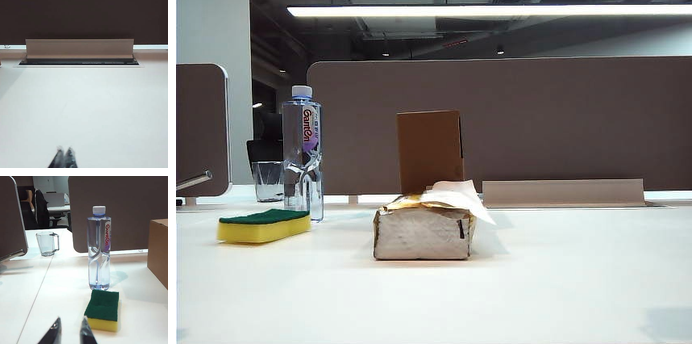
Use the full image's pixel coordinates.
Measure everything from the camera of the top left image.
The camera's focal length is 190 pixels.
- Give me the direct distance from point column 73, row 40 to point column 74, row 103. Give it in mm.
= 306
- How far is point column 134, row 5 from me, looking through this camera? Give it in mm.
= 616
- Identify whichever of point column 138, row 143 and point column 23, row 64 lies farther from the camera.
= point column 23, row 64
